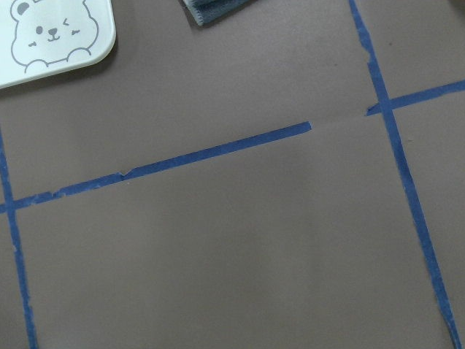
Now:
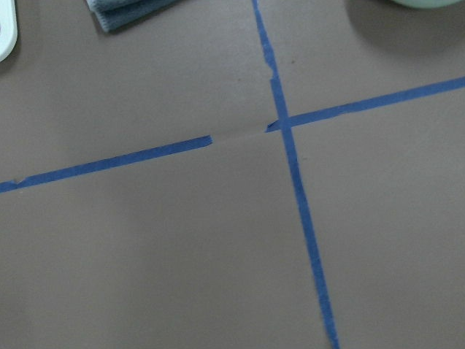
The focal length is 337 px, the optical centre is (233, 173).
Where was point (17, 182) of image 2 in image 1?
[124, 174]
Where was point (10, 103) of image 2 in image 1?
[112, 99]
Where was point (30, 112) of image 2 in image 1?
[132, 106]
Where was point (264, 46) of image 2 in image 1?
[359, 30]
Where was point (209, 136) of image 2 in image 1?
[307, 123]
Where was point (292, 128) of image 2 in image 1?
[393, 110]
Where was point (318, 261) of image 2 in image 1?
[428, 243]
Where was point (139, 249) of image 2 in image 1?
[244, 235]
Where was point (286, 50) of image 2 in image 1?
[383, 32]
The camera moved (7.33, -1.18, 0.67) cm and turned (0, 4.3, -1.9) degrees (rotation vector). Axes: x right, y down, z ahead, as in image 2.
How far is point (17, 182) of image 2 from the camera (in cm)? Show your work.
Same point in image 1: (124, 174)
Lens distortion: small
Corrected for the turn = (124, 174) rotated by (0, -4.3, 1.9) degrees = (95, 170)
Parallax in x = 95 - 17 = 78 px
Pixels from centre = 95 - 233 = -138 px
Depth = (focal length * move right - pixels from centre * move ahead) / parallax = (337 * 7.33 - (-138) * 0.67) / 78 = (2470.21 - (-92.46)) / 78 = 2562.67 / 78 = 32.9 cm
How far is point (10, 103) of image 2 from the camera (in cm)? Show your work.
Same point in image 1: (112, 99)
Lens distortion: small
Corrected for the turn = (112, 99) rotated by (0, -4.3, 1.9) degrees = (85, 92)
Parallax in x = 85 - 10 = 75 px
Pixels from centre = 85 - 233 = -148 px
Depth = (focal length * move right - pixels from centre * move ahead) / parallax = (337 * 7.33 - (-148) * 0.67) / 75 = (2470.21 - (-99.16)) / 75 = 2569.37 / 75 = 34.3 cm
